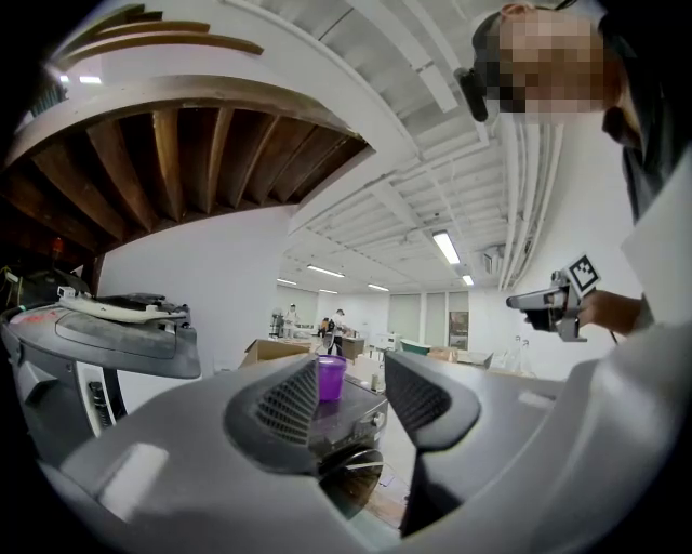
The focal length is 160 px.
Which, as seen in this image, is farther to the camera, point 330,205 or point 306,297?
point 306,297

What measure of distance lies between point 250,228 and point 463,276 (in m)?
4.920

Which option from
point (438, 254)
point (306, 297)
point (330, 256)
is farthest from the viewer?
point (306, 297)

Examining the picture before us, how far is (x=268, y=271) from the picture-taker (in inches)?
66.41

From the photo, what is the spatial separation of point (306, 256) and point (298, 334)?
309.6 centimetres

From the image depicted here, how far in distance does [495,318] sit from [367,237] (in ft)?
18.574

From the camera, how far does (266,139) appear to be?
2.302ft

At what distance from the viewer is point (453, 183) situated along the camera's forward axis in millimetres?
1447

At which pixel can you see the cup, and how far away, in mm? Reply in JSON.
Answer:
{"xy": [331, 376], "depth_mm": 624}

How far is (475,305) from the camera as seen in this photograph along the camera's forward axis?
5114mm

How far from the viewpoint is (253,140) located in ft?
2.263

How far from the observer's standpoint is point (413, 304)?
6.072 meters

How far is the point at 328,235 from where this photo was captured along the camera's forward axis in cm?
297.6

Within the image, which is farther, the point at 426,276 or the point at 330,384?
the point at 426,276

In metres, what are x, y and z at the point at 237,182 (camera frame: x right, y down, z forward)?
(-0.859, -0.737, 1.022)

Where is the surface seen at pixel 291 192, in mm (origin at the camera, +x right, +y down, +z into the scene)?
(-598, -899, 1562)

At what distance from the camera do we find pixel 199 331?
1120mm

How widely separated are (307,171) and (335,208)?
561mm
